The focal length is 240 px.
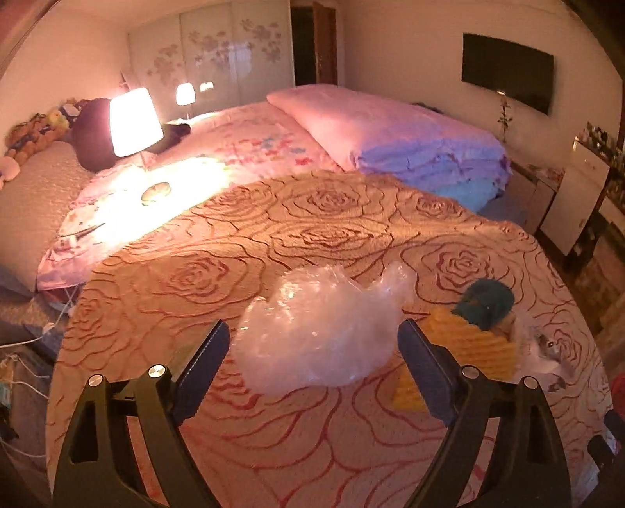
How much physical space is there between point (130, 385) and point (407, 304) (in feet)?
0.62

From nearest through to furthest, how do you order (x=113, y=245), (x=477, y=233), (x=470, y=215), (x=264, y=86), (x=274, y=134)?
(x=477, y=233) < (x=470, y=215) < (x=113, y=245) < (x=274, y=134) < (x=264, y=86)

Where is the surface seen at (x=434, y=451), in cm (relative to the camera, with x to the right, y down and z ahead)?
(7.6, 12.0, 10.1)

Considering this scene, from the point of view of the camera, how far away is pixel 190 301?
0.18 metres

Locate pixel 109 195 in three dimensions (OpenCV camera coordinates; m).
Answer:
(-0.779, -0.246, 0.654)

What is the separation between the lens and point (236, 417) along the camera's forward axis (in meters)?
0.12

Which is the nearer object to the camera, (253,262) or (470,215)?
(253,262)

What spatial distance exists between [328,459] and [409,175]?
0.68 meters

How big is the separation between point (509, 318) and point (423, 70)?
9.470 ft

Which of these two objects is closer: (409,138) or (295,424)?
(295,424)

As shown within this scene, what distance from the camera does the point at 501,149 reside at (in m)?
0.70

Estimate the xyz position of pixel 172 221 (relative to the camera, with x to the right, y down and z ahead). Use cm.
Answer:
(-19.3, -5.4, 29.1)

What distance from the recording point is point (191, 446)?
0.10m

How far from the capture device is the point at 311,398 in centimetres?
13.4

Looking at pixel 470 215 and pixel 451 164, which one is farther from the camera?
pixel 451 164

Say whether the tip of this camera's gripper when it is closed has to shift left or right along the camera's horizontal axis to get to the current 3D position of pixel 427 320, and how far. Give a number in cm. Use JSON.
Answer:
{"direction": "right", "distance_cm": 6.9}

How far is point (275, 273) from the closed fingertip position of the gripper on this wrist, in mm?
86

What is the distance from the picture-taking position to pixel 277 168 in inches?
27.07

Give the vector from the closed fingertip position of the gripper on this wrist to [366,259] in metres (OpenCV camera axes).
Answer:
(0.050, -0.036, 0.088)

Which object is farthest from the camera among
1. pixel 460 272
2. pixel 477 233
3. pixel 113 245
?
pixel 113 245

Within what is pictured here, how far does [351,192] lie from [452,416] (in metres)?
0.32

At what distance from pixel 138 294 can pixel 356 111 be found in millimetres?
866

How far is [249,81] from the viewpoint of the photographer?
2.59 m

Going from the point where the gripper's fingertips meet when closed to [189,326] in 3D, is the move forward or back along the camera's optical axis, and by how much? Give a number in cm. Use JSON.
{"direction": "forward", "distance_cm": 3.7}

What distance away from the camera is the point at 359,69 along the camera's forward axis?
111.33 inches

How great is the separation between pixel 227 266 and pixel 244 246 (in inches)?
1.16

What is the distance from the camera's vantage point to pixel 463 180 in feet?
2.27
